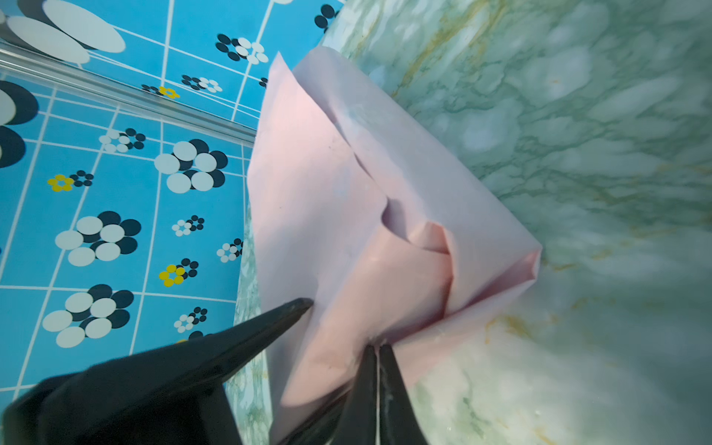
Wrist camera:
viewer distance to the surface at (x=300, y=186): 14.2cm.
viewer distance to the surface at (x=569, y=425): 9.7cm.
viewer distance to the surface at (x=632, y=20): 9.8cm.
viewer distance to the surface at (x=106, y=406): 8.1cm.
viewer distance to the surface at (x=158, y=152): 58.7cm.
viewer distance to the surface at (x=580, y=270): 10.0cm.
